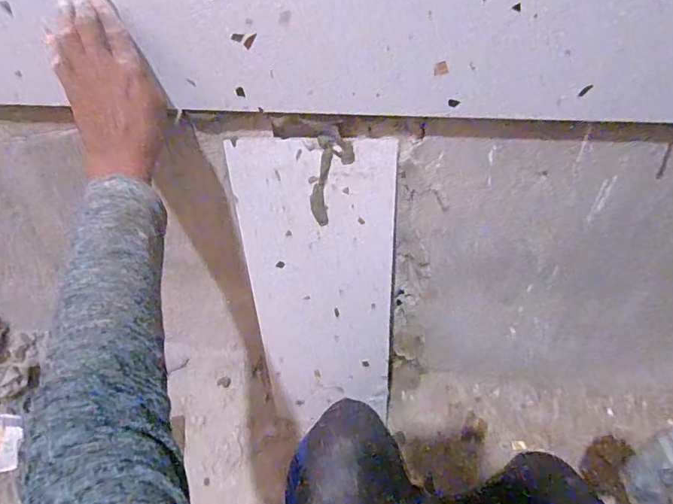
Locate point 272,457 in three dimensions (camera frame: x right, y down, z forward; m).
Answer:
(-0.125, 0.398, 0.954)

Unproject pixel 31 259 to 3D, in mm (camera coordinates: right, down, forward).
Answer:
(-567, 14, 909)

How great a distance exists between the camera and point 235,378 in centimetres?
104.5

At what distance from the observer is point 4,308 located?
3.221 feet

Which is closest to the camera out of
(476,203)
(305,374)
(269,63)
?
(269,63)

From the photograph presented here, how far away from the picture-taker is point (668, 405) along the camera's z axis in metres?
0.950

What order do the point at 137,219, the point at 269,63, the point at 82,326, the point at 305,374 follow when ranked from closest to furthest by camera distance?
the point at 82,326 → the point at 137,219 → the point at 269,63 → the point at 305,374

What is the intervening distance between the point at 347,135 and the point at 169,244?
613mm

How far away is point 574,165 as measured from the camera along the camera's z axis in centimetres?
59.7

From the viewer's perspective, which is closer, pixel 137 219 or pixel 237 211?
pixel 137 219

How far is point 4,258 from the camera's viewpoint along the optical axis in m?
0.913

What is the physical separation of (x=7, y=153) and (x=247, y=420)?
636 millimetres

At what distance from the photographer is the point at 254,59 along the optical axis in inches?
19.94

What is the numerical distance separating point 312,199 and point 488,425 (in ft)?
2.064

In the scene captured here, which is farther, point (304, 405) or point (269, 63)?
point (304, 405)

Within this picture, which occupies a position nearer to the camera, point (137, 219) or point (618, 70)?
point (137, 219)

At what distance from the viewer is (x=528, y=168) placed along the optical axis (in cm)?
60.5

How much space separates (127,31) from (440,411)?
84.0 centimetres

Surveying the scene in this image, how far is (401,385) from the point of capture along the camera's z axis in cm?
99.9

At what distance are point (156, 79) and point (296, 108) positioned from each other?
5.97 inches

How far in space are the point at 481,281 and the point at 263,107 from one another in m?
0.446

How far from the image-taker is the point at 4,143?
675 millimetres

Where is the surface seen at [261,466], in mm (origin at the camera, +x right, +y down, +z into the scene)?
(-143, 409, 938)
